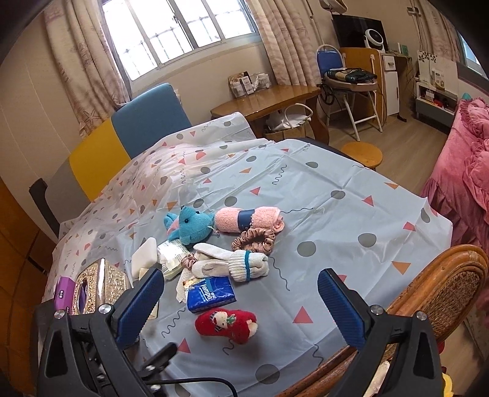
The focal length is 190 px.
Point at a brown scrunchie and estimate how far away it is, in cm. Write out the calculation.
Location: (254, 241)
Edge pixels: (236, 237), (274, 242)
Size in the image = sqrt((274 - 236)^2 + (242 - 237)^2) = 38 px
Physical size: about 6.6 cm
Depth = focal length * physical size / size in the image = 190 * 6.6 / 38 = 33.0 cm
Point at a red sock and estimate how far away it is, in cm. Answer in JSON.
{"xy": [226, 325], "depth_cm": 20.8}
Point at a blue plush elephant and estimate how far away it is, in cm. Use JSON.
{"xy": [191, 227], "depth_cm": 34.5}
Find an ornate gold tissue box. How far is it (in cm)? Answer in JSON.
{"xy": [98, 287], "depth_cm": 25.1}
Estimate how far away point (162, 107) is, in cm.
82.6
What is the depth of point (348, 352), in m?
0.155
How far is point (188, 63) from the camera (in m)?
0.946
